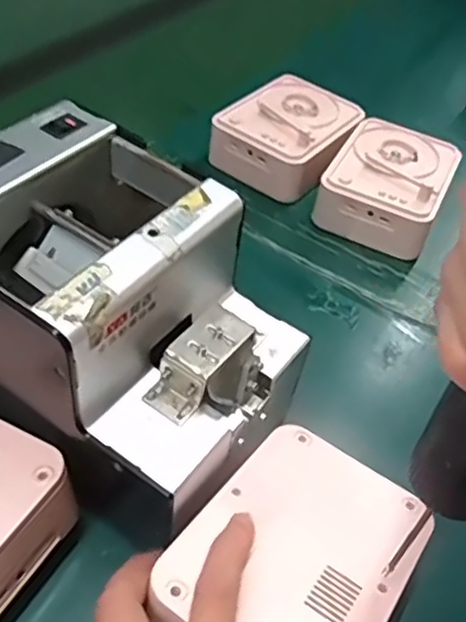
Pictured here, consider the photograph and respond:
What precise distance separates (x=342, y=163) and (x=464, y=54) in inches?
23.18

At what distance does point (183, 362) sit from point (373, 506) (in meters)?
0.12

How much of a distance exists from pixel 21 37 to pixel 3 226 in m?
0.66

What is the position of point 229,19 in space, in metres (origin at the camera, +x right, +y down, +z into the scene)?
(-0.005, -0.453, 1.032)

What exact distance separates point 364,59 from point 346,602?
959mm

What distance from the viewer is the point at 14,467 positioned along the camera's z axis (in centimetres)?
30.9

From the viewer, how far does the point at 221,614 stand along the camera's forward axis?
0.829 feet

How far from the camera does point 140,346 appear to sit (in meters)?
0.34

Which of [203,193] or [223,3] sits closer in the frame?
[203,193]

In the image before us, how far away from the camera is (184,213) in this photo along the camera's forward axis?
1.023 ft

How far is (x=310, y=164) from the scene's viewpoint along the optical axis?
545 mm

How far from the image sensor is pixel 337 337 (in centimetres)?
47.7

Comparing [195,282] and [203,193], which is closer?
[203,193]

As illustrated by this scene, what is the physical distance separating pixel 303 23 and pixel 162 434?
928 mm

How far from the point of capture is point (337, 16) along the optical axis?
1054mm

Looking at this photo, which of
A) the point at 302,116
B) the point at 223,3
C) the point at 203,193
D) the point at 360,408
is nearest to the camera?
the point at 203,193

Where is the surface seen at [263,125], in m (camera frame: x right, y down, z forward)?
(0.027, -0.160, 0.568)

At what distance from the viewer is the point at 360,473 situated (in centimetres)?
33.9

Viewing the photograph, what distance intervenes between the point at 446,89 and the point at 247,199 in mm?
621

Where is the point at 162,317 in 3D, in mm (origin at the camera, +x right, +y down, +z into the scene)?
(-37, 4, 348)

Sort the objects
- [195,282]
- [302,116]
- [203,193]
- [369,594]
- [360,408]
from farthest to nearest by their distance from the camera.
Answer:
1. [302,116]
2. [360,408]
3. [195,282]
4. [203,193]
5. [369,594]

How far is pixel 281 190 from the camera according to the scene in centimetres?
56.4

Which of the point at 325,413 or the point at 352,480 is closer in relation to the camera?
the point at 352,480
